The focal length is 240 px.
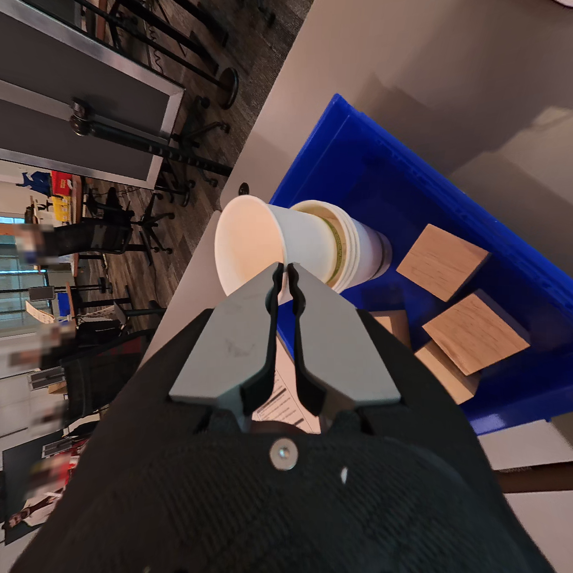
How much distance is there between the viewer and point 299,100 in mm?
364

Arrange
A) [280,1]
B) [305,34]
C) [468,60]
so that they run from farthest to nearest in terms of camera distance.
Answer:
[280,1] > [305,34] > [468,60]

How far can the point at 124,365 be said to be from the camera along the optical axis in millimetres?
1520

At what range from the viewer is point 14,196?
481.0 cm

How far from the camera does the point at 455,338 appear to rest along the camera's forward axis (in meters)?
0.206

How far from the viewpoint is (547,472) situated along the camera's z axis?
0.213 metres

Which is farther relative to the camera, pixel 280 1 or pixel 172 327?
pixel 280 1

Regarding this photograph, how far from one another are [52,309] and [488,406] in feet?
21.414

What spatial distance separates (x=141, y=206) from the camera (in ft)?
10.491

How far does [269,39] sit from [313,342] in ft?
6.456

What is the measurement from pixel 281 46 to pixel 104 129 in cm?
143.2

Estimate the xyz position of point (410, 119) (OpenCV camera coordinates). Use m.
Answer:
(0.136, -0.183, 0.264)

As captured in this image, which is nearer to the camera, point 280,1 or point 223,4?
point 280,1

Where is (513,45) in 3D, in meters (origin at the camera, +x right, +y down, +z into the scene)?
(0.193, -0.205, 0.205)

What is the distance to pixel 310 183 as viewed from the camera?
0.913 feet

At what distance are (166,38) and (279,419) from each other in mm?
3302

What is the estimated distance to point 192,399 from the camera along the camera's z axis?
0.209 ft

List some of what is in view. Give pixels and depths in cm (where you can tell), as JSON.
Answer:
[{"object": "blue bin", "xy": [403, 173]}, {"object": "white paper cup", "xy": [279, 238], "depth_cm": 15.3}]
